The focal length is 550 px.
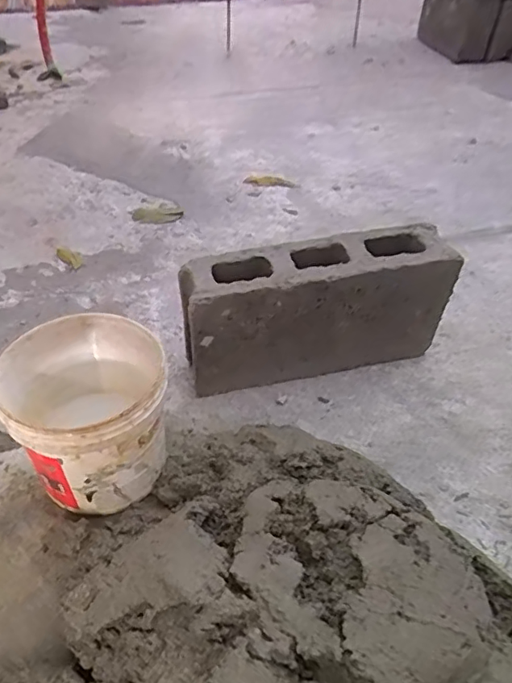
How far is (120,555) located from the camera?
550 millimetres

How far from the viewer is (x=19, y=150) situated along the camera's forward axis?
160.7 centimetres

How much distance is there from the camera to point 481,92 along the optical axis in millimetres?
2003

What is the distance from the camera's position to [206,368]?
80.3 cm

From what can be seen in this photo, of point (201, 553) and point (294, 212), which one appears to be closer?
point (201, 553)

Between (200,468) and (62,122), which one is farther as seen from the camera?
(62,122)

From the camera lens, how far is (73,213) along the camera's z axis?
1308 millimetres

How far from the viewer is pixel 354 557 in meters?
0.500

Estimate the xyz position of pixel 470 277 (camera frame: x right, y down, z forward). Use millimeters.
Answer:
(410, -119, 1112)

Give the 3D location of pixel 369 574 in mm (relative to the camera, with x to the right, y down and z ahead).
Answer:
(100, 207, 480)

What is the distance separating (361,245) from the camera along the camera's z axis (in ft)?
2.667

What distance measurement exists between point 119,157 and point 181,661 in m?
1.427

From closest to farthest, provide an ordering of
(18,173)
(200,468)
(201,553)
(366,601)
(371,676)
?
1. (371,676)
2. (366,601)
3. (201,553)
4. (200,468)
5. (18,173)

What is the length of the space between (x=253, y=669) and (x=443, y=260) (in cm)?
58.5

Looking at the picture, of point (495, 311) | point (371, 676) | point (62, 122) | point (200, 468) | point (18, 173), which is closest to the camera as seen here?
point (371, 676)

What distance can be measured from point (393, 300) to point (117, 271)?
1.876 ft

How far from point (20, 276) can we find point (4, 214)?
27.8cm

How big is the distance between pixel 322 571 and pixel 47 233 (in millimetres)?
1008

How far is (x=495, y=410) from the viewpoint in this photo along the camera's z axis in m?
0.849

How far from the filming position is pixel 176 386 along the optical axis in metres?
0.870

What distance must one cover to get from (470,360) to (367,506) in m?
0.477

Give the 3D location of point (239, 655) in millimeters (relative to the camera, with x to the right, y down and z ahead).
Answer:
(-14, 267, 447)

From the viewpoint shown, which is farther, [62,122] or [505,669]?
[62,122]
